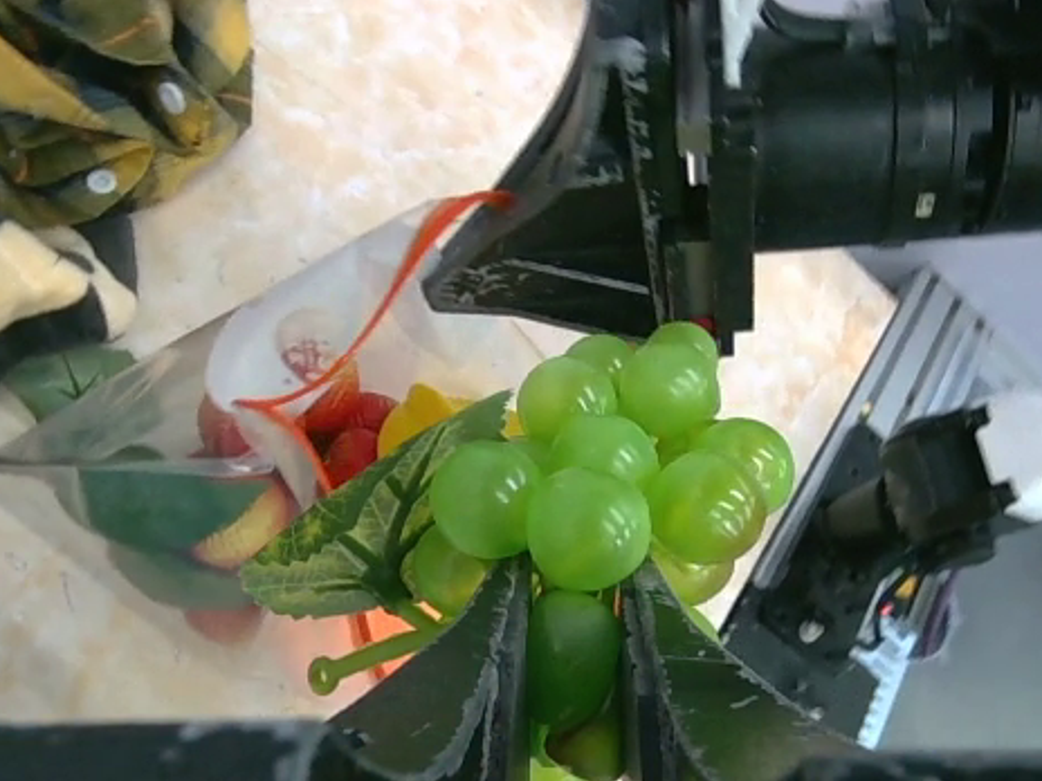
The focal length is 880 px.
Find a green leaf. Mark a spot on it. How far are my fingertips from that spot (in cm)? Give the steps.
Where the fingertips would meet: pixel (580, 576), depth ≈ 14.9 cm
Green leaf: pixel (48, 382), depth ≈ 42.2 cm
Ahead = object depth - fingertip depth = 42.2 - 14.9 = 27.3 cm
Right of the fingertips ≈ -25.6 cm
Down from the fingertips ≈ -5.8 cm
Straight-line distance = √(ahead² + right² + down²) = √(27.3² + (-25.6)² + (-5.8)²) = 37.9 cm
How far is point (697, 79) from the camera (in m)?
0.184
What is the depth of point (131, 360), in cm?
42.5
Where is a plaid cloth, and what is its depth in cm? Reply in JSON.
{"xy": [77, 57], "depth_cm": 33.0}
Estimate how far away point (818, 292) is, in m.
0.716
